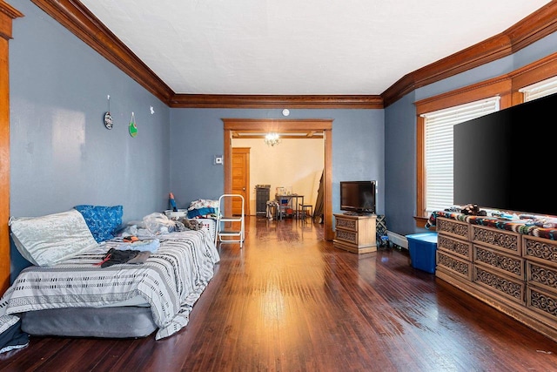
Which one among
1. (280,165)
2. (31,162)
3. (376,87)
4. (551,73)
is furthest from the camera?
(280,165)

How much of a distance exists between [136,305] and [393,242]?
4.36 m

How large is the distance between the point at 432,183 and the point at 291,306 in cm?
300

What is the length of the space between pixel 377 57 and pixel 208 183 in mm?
3643

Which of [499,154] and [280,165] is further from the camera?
[280,165]

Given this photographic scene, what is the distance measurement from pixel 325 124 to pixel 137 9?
371 cm

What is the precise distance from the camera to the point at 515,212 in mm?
2406

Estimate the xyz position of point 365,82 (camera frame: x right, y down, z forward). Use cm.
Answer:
(147, -175, 478)

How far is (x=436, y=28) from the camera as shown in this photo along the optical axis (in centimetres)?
310

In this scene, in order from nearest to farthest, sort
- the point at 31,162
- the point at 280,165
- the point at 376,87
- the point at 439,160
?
the point at 31,162 < the point at 439,160 < the point at 376,87 < the point at 280,165

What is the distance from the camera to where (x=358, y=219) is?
4.73m

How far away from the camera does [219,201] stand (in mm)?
5168

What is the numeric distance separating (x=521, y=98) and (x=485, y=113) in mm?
453

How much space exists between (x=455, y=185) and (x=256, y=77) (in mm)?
3196

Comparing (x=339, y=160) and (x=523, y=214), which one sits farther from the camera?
(x=339, y=160)

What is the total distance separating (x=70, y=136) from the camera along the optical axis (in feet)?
9.04

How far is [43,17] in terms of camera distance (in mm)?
2441

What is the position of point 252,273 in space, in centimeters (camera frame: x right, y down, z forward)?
(-33, 110, 360)

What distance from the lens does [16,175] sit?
7.07 ft

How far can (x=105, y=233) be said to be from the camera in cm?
303

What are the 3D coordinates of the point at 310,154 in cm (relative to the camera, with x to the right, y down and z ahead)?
(115, -113, 1025)

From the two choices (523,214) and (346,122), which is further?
(346,122)

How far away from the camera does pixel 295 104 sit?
5.57 metres
